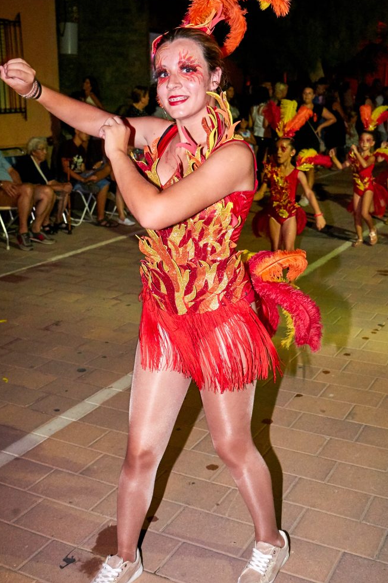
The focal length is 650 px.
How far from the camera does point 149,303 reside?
2.52m

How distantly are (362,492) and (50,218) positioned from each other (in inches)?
296

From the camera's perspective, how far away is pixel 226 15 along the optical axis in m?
2.59

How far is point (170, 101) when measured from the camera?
2.32 m

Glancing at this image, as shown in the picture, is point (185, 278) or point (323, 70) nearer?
point (185, 278)

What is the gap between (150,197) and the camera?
81.0 inches

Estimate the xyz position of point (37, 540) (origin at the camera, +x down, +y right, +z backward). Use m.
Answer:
(1.13, -0.71, -2.94)

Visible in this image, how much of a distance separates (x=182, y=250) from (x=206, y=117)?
1.57 feet

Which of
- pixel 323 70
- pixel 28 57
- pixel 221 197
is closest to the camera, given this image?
pixel 221 197

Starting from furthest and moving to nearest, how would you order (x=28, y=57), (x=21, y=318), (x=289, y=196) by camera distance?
(x=28, y=57)
(x=289, y=196)
(x=21, y=318)

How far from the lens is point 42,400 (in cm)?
432

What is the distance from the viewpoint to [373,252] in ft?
27.8

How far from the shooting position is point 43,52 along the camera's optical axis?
11698 mm

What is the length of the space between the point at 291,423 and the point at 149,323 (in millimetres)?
1837

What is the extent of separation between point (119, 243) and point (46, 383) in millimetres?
4544

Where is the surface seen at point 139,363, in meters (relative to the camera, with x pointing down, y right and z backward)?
(0.27, -0.20, -2.46)

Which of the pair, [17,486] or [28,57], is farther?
[28,57]

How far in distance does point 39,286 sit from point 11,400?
2.71m

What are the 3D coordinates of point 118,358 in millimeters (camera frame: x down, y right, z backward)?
(514, -582, -5020)

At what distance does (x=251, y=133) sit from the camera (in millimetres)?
13389

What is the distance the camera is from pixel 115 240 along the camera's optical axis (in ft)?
29.7

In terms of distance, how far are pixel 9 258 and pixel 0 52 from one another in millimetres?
4695

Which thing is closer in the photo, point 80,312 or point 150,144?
point 150,144
